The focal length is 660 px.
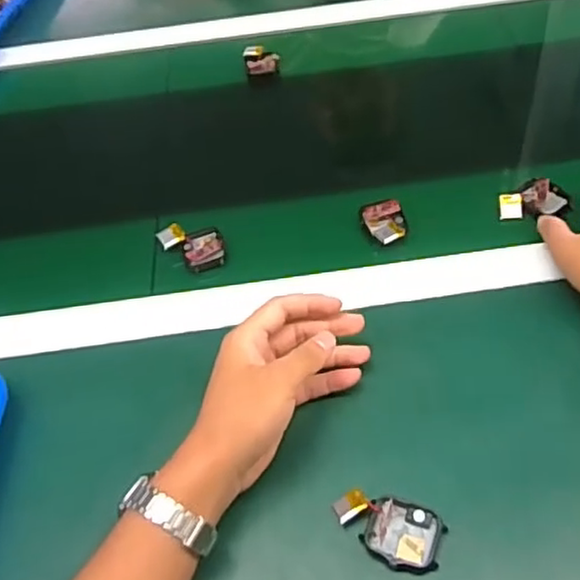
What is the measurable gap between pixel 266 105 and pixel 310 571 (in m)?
0.977

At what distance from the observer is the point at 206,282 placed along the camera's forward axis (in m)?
0.561

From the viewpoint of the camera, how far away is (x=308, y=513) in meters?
0.422

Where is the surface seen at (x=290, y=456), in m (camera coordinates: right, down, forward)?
(0.001, 0.111, 0.446)

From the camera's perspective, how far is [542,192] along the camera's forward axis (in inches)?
22.00

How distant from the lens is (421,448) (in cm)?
44.3

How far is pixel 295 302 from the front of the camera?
45.4cm

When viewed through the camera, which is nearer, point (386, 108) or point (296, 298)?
point (296, 298)

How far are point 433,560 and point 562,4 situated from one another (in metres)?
0.735

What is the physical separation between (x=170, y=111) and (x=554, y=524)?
103.7 cm

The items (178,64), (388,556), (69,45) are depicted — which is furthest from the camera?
(178,64)

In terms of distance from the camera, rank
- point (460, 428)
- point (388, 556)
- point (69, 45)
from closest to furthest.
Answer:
point (388, 556)
point (460, 428)
point (69, 45)

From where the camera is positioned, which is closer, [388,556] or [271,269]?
[388,556]

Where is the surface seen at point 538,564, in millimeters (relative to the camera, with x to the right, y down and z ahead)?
(147, 162, 392)

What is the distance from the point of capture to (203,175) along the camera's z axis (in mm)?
1303

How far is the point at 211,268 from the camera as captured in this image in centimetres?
56.8

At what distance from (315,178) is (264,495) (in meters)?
0.927

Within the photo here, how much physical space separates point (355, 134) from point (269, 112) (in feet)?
0.557

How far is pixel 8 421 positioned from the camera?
47.8 cm

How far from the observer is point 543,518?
1.324 feet

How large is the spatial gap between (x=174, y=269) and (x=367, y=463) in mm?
241

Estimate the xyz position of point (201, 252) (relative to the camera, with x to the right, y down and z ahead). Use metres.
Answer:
(-0.075, -0.033, 0.564)

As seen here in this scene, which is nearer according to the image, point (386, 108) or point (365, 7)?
point (365, 7)
